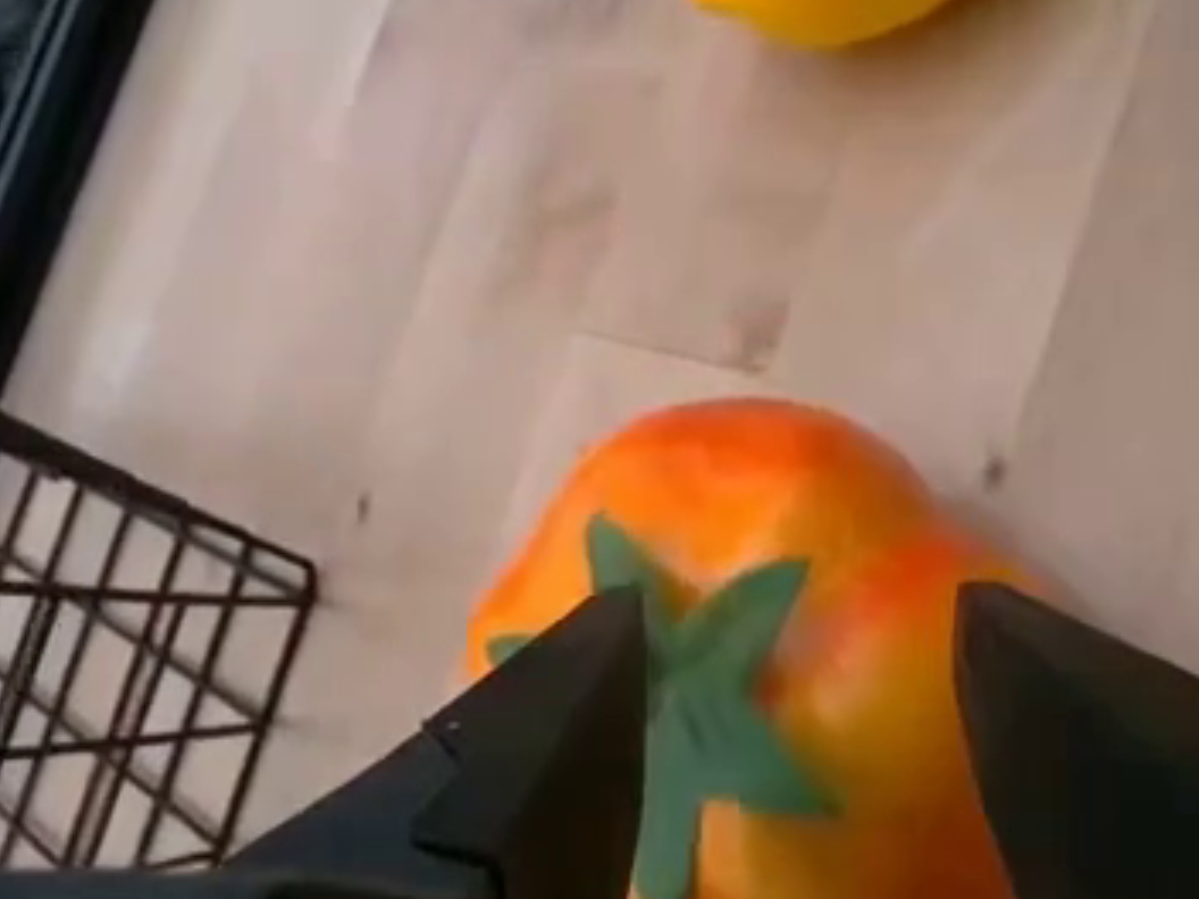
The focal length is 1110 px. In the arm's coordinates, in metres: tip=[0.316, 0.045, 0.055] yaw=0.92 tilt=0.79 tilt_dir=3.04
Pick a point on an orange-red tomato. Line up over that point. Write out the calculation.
Orange-red tomato: pixel (737, 723)
Spot straight below the gripper: (832, 662)
Gap right in the image ≈ -0.011 m
Gap up in the image ≈ -0.006 m
Image right, in the arm's axes = (cos(yaw), sin(yaw)) = (cos(0.92), sin(0.92)) = (0.606, 0.796)
Image up, in the arm's axes = (-sin(yaw), cos(yaw)) = (-0.796, 0.606)
Move = gap right × image right + gap up × image up = -0.011 × (0.606, 0.796) + (-0.006) × (-0.796, 0.606) = (-0.002, -0.012) m
Target = tip + move = (0.316, 0.045) + (-0.002, -0.012) = (0.314, 0.033) m
Length of the move = √((-0.002)² + (-0.012)²) = 0.012 m
Lined up before the move (within 0.02 m)? 0.012 < 0.02, so yes
